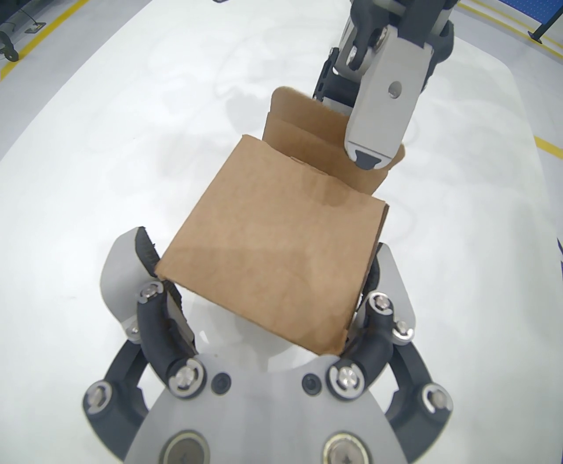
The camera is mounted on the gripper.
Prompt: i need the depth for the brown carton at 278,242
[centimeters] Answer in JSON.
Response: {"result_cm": 9.3}

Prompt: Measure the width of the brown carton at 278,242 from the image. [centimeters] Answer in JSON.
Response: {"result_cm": 8.3}

